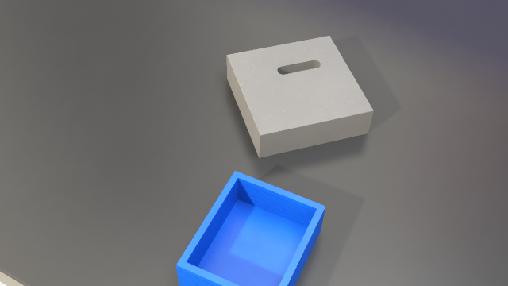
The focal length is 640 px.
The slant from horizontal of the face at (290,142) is 90 deg.
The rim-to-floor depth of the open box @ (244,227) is 3.0 cm.
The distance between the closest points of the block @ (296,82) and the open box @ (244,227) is 4.7 cm.
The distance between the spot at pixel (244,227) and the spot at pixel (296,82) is 15.2 cm.
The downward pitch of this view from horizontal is 50 deg.
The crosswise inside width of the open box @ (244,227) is 6.8 cm.
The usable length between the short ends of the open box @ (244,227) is 8.5 cm.
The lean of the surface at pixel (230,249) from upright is 90 deg.
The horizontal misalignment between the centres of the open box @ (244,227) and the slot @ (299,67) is 19.3 cm.
